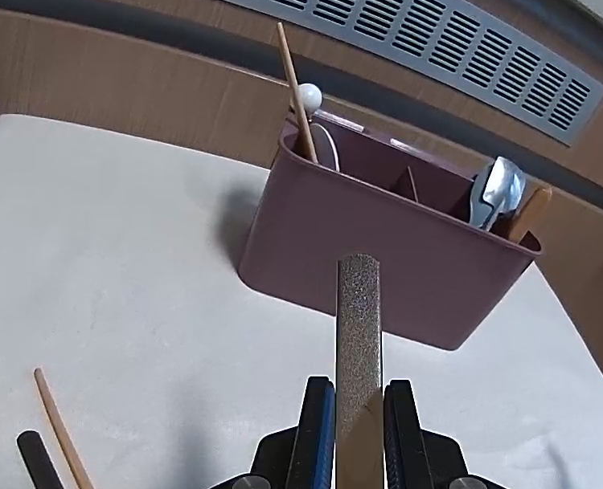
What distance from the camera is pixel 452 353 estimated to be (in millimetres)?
353

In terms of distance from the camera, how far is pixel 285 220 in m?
0.298

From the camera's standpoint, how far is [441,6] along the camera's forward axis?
38.2cm

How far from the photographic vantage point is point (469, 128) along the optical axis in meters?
0.463

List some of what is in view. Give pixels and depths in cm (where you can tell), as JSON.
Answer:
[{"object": "maroon utensil caddy", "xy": [387, 275]}, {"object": "beige spoon", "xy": [358, 331], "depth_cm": 12.7}]

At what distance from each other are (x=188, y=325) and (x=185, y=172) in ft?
0.564

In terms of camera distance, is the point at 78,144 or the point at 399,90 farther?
the point at 399,90

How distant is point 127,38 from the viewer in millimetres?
382

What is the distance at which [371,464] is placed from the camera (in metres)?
0.103

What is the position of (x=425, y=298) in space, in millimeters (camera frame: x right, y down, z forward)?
(84, 36, 325)

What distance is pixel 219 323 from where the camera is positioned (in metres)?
0.298

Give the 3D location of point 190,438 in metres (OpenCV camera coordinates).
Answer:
(-0.057, 0.095, 0.227)

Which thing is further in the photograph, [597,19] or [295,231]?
[597,19]

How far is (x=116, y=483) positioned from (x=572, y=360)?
39.8 cm

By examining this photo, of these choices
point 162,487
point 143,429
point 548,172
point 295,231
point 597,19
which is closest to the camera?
point 162,487

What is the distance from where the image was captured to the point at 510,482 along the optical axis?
10.49 inches

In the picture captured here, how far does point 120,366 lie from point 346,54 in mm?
310

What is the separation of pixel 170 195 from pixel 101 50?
148 mm
